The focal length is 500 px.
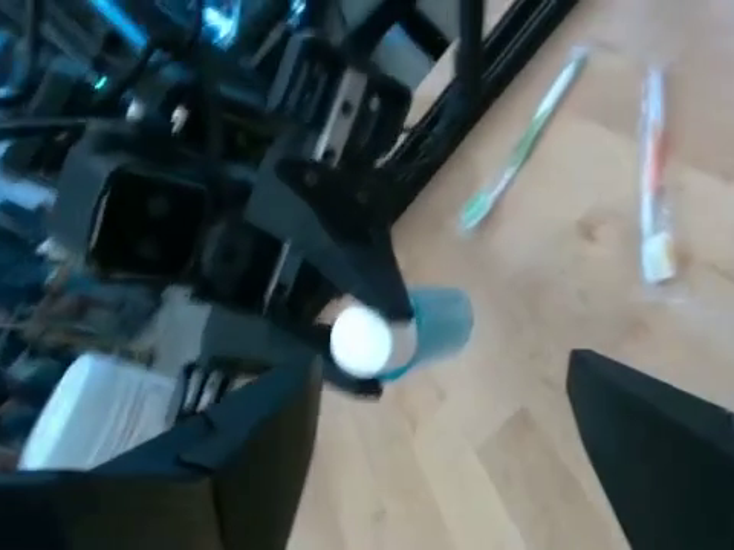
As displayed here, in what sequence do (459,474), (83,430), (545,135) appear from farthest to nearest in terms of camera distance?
(545,135), (83,430), (459,474)

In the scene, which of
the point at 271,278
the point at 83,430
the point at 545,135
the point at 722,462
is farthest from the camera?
the point at 545,135

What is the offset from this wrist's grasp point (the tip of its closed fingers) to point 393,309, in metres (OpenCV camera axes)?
(-0.008, -0.010, 0.040)

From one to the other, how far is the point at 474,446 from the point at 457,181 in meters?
0.260

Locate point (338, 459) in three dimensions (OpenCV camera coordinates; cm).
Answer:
(-2.5, 16.5, 44.2)

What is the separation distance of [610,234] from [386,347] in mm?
244

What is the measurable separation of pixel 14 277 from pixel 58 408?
419.1cm

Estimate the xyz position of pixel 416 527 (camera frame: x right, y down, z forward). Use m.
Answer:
(0.035, 0.179, 0.345)

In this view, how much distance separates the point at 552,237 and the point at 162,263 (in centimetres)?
27.5

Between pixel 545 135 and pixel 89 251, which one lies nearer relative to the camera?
pixel 89 251

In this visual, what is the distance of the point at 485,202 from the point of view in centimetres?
43.6

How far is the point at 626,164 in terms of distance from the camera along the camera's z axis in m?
0.341

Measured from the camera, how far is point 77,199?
18.6cm

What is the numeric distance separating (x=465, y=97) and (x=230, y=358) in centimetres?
40.1

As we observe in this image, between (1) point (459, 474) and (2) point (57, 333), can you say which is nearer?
(1) point (459, 474)

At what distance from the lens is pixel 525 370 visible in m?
0.332

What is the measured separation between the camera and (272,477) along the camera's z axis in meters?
0.079

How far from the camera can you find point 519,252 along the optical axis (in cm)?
38.4

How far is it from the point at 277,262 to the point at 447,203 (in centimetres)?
30.2

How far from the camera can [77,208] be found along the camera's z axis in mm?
186

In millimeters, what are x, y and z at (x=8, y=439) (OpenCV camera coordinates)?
(-2641, 1216, 3769)

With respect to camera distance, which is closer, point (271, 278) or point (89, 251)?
point (89, 251)

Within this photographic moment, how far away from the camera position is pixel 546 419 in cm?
30.4

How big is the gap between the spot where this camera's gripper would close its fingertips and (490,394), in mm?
256

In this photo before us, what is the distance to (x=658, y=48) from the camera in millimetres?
364

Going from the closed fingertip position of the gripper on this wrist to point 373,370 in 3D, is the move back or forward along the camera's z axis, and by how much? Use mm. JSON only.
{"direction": "forward", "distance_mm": 42}

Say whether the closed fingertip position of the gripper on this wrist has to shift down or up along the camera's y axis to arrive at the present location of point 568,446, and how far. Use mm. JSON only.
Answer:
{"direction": "down", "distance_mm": 82}
